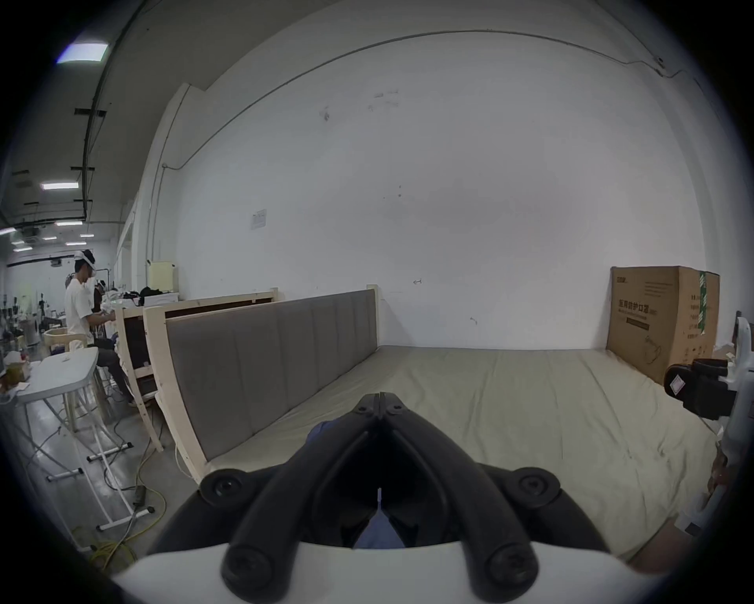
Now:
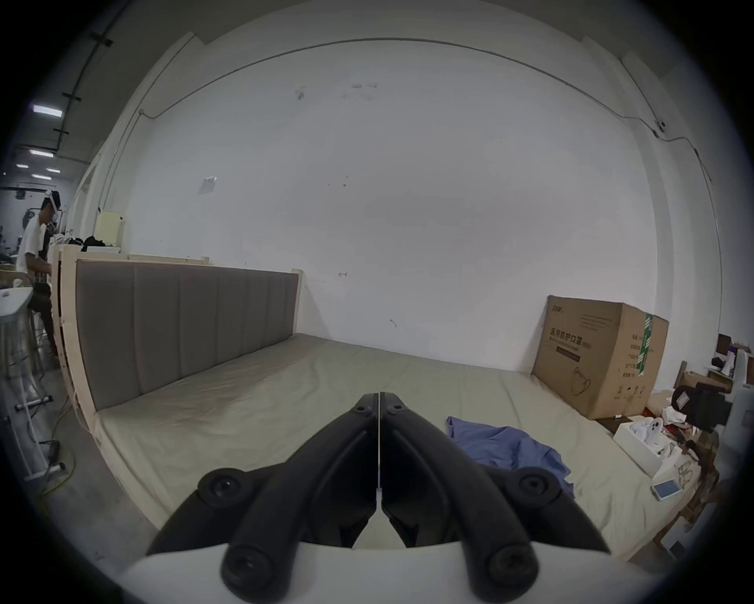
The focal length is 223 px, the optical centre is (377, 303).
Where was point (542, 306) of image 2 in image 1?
[607, 280]
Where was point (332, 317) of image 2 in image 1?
[414, 325]
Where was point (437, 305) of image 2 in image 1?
[512, 296]
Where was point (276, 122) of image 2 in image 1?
[310, 147]
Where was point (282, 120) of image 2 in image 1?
[316, 143]
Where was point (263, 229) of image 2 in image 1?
[327, 251]
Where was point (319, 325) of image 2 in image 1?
[402, 335]
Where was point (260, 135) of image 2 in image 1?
[298, 162]
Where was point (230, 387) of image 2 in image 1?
[343, 409]
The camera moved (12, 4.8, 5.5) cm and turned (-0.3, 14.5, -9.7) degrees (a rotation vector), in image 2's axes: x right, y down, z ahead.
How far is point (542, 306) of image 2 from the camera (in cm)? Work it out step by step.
Same point in image 1: (607, 280)
Lens distortion: too large to triangulate
Depth ~ 112.7 cm
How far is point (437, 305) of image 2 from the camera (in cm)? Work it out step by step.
Same point in image 1: (512, 296)
Lens distortion: too large to triangulate
Depth ~ 122.2 cm
